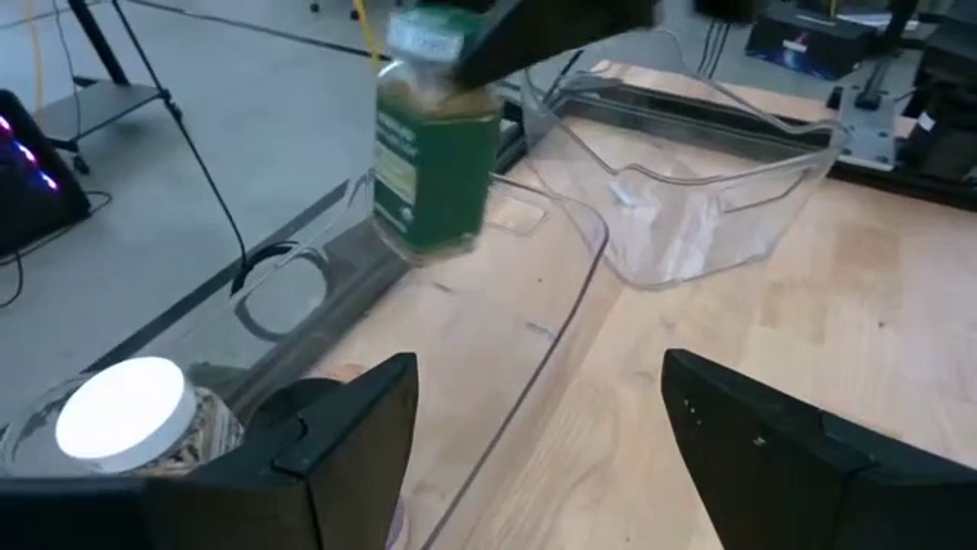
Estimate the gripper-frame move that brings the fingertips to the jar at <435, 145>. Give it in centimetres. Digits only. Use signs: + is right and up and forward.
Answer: -3.4, 3.7, 11.8
